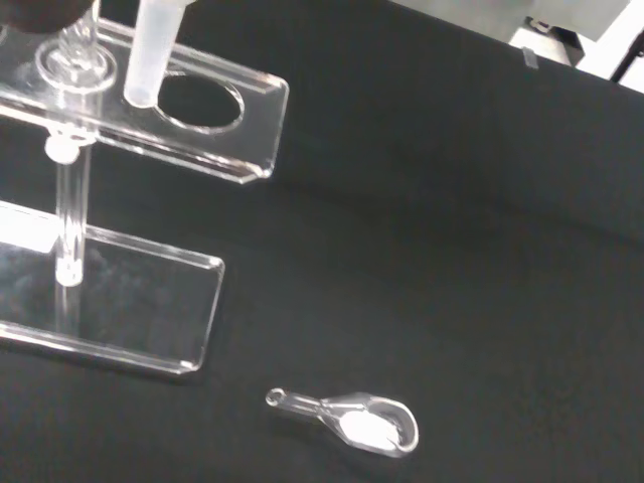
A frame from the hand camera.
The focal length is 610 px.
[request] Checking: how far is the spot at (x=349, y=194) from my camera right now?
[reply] Looks like 57.0cm.
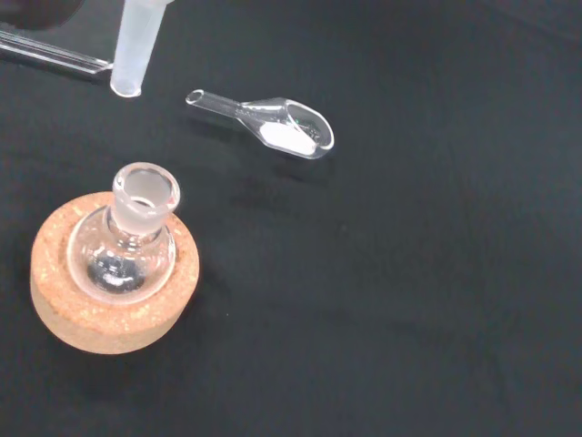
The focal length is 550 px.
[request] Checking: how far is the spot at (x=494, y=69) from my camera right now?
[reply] Looks like 57.4cm.
